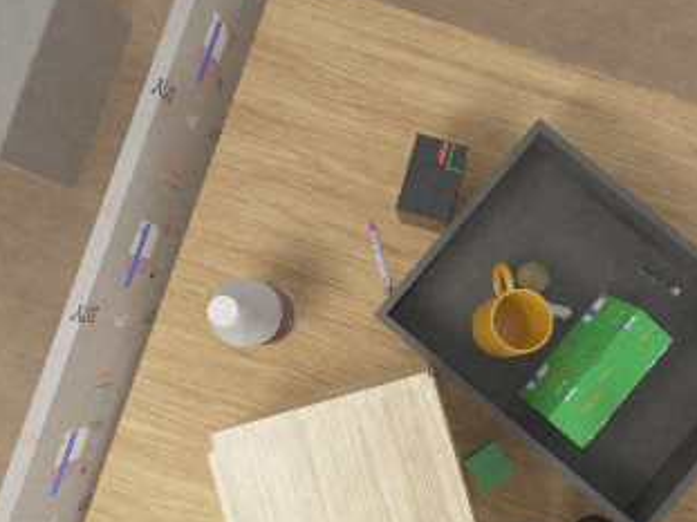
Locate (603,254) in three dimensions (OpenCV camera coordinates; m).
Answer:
(0.322, -0.008, 1.333)

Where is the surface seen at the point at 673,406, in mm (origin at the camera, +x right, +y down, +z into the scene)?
(405, 181, 1314)

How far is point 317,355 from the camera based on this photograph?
4.452 ft

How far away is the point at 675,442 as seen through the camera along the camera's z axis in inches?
51.63

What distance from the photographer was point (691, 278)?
1322 millimetres

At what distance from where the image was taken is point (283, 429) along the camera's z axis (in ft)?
3.476

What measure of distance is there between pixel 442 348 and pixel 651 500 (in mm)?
309

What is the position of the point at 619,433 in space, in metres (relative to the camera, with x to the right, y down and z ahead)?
(0.338, 0.215, 1.318)

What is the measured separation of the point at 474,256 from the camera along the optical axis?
1346 mm

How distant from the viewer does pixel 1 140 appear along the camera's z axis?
190.1 centimetres

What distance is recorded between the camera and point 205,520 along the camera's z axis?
1.355 meters

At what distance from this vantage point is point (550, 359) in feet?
4.273

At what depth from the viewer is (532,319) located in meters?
1.295

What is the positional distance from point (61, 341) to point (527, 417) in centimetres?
57.2
